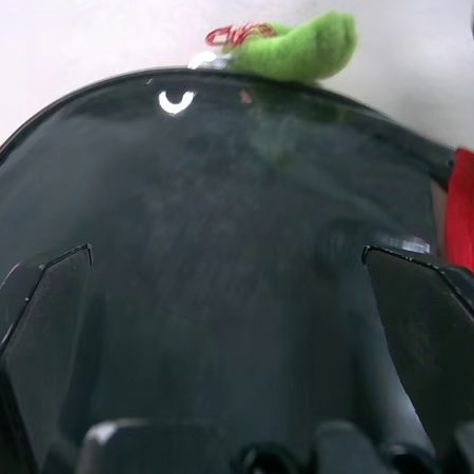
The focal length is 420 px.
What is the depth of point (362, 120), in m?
0.166
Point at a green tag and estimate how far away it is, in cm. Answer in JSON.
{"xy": [301, 44], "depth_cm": 18.3}
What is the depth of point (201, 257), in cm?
13.1
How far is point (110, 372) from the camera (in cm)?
10.5
